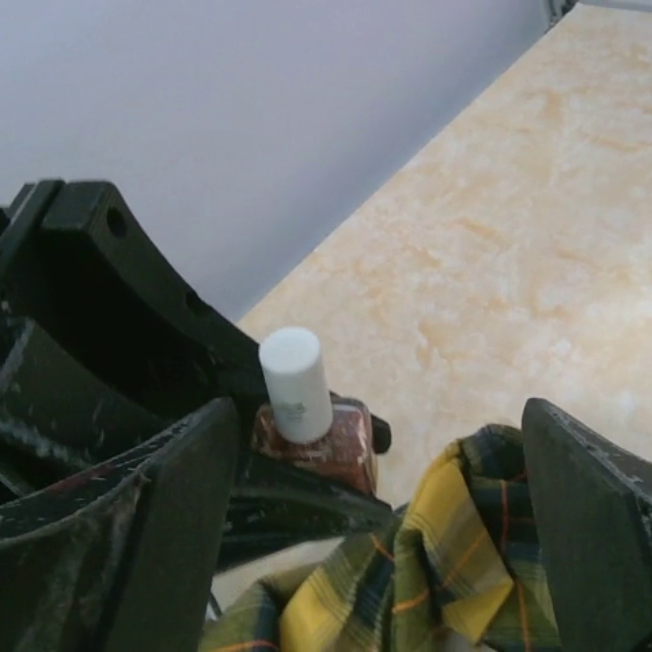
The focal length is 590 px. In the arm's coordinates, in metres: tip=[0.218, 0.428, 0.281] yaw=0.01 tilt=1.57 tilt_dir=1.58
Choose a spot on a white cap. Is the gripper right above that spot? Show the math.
White cap: pixel (288, 349)
Spot straight below the gripper: (570, 640)
Error right in the picture ≈ -0.015 m
Error up in the picture ≈ 0.008 m
Picture right, in the arm's axes = (cos(yaw), sin(yaw)) = (cos(0.01), sin(0.01)) = (1.000, 0.010)
Picture up, in the arm's axes = (-sin(yaw), cos(yaw)) = (-0.010, 1.000)
Move = error right * picture right + error up * picture up = -0.015 * (1.000, 0.010) + 0.008 * (-0.010, 1.000) = (-0.015, 0.008) m
Goal = tip + move = (0.218, 0.428) + (-0.015, 0.008) = (0.203, 0.436) m
Distance to move = sqrt((-0.015)^2 + 0.008^2) = 0.017 m
Lined up (within 0.02 m)? 0.017 < 0.02, so yes
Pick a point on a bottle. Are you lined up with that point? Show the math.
Bottle: pixel (313, 424)
Spot straight below the gripper: (570, 640)
Error right in the picture ≈ -0.021 m
Error up in the picture ≈ 0.002 m
Picture right, in the arm's axes = (cos(yaw), sin(yaw)) = (cos(0.01), sin(0.01)) = (1.000, 0.010)
Picture up, in the arm's axes = (-sin(yaw), cos(yaw)) = (-0.010, 1.000)
Move = error right * picture right + error up * picture up = -0.021 * (1.000, 0.010) + 0.002 * (-0.010, 1.000) = (-0.021, 0.002) m
Goal = tip + move = (0.218, 0.428) + (-0.021, 0.002) = (0.197, 0.430) m
Distance to move = sqrt((-0.021)^2 + 0.002^2) = 0.021 m
Lined up (within 0.02 m)? 0.021 >= 0.02, so no
